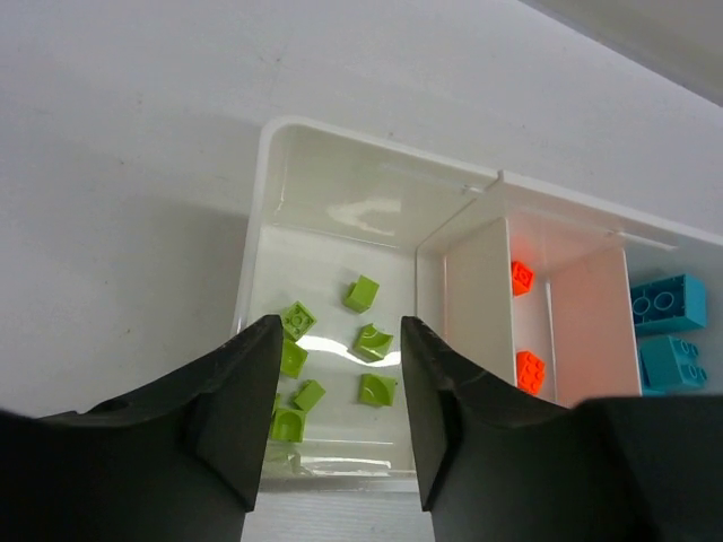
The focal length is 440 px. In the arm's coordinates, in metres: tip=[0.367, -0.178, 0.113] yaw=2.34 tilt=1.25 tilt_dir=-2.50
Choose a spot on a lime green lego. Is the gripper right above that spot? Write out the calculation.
Lime green lego: at (375, 388)
Going straight down, the gripper lands at: (287, 364)
Error right in the picture ≈ 0.050 m
Error up in the picture ≈ -0.011 m
Picture right, in the arm's axes = (cos(yaw), sin(yaw)) = (cos(2.34), sin(2.34)) = (-0.696, 0.718)
Picture up, in the arm's axes = (-sin(yaw), cos(yaw)) = (-0.718, -0.696)
Move = error right × picture right + error up × picture up = 0.050 × (-0.696, 0.718) + (-0.011) × (-0.718, -0.696) = (-0.027, 0.044) m
New position = tip + move = (0.367, -0.178) + (-0.027, 0.044) = (0.340, -0.134) m
Distance to move = √((-0.027)² + 0.044²) = 0.052 m
Lined up (within 0.02 m)? 0.052 ≥ 0.02, so no
